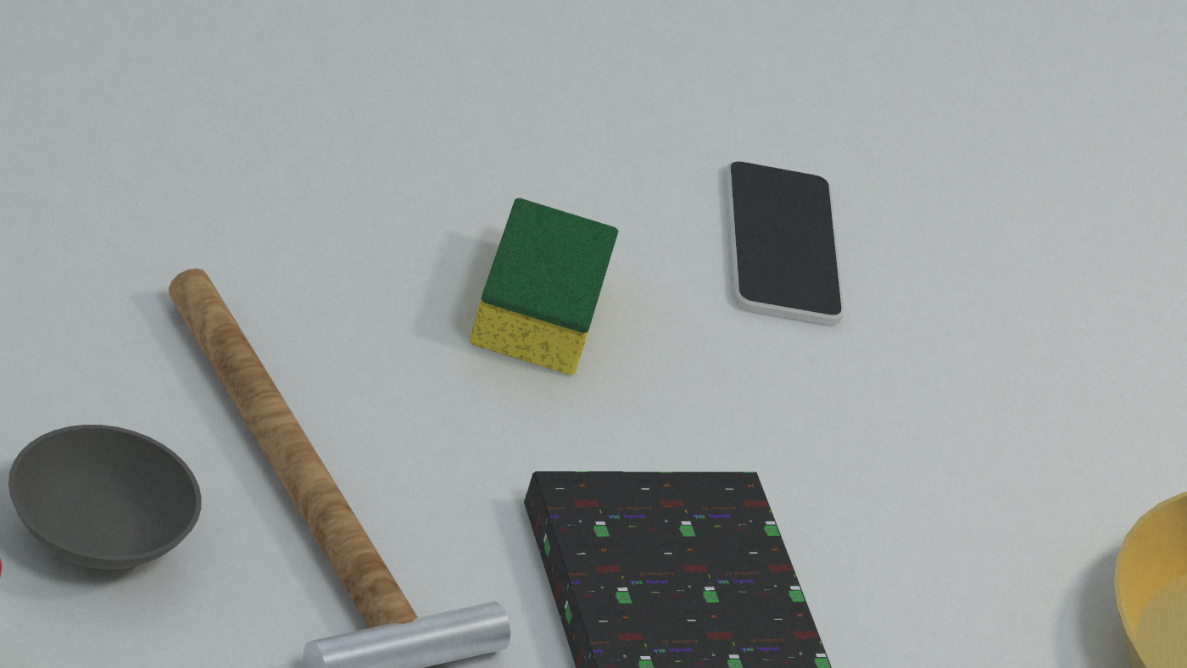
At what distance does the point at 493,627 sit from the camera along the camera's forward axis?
1884 millimetres

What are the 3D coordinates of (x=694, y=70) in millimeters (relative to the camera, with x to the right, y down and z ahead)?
(67, -175, 2357)

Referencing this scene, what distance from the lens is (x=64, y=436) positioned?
75.23 inches

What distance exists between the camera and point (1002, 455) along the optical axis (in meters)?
2.130

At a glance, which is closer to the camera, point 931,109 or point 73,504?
point 73,504

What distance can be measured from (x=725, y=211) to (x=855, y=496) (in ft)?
0.844

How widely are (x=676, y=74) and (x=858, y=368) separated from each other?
0.290 meters

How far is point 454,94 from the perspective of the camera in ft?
7.459

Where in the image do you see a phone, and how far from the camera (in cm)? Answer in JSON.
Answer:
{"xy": [782, 243], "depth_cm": 222.3}

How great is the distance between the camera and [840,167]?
231.3 cm

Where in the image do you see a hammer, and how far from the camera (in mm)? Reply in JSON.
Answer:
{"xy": [331, 513], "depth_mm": 1919}

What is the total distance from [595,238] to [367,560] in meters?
0.318

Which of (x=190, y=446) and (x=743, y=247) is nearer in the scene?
(x=190, y=446)

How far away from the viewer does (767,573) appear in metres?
1.966

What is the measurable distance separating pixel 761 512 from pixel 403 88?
16.80 inches

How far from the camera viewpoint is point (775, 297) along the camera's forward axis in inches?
85.82

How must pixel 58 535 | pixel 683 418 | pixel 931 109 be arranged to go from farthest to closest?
pixel 931 109 → pixel 683 418 → pixel 58 535

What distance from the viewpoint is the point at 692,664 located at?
1.898m

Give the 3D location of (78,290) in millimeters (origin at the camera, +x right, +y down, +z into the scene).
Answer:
(-297, -25, 2045)
